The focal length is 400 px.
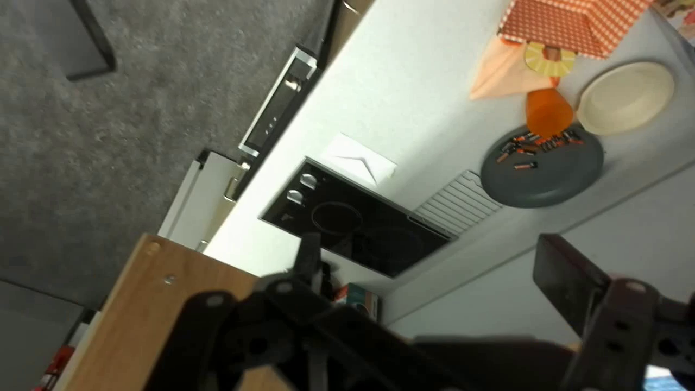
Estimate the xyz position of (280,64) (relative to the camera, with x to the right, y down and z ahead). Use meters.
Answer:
(-0.315, -0.608, 1.844)

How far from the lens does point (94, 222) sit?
3.001 m

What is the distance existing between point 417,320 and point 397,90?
755mm

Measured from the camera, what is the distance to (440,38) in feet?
2.388

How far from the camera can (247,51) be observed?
5.944 ft

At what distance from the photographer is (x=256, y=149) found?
1385 millimetres

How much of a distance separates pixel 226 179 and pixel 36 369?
311.3cm

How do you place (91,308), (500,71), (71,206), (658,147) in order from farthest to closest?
(91,308) > (71,206) > (658,147) > (500,71)

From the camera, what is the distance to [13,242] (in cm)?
333.0

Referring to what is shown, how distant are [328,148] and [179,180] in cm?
189.8

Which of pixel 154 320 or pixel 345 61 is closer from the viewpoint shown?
pixel 154 320

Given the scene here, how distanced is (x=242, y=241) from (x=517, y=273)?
0.822m

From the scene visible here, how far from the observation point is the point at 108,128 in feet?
7.466

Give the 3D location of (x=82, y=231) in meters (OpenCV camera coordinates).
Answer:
(-2.076, 0.278, 3.108)

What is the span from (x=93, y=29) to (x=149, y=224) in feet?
9.747

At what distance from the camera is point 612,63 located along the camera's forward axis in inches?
28.54

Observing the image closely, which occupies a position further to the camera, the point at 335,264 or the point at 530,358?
the point at 335,264

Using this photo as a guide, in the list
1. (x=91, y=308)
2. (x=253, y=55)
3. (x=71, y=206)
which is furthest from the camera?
(x=91, y=308)

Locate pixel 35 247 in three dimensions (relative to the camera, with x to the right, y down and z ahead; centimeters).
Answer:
(-265.2, 43.9, 336.6)

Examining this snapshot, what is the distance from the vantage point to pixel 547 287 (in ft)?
0.493

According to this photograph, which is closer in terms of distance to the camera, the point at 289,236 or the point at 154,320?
the point at 154,320

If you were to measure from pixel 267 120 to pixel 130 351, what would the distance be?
3.368 feet

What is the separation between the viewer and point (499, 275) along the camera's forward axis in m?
1.045
